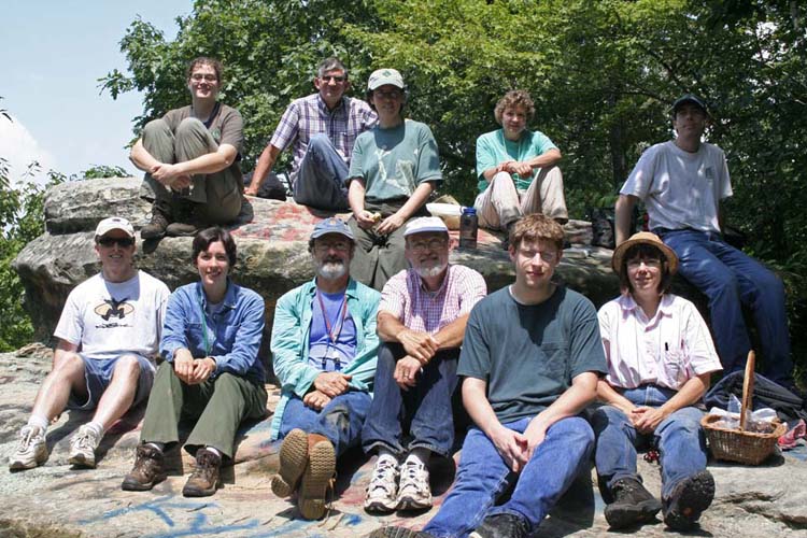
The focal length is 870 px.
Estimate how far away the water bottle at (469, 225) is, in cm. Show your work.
Edges: (470, 206), (467, 248)
Actual size ≈ 35.3 cm
Apparent size = √((470 - 467)² + (248 - 206)²) = 42 px
Depth = focal length × actual size / apparent size = 870 × 35.3 / 42 = 731.2 cm
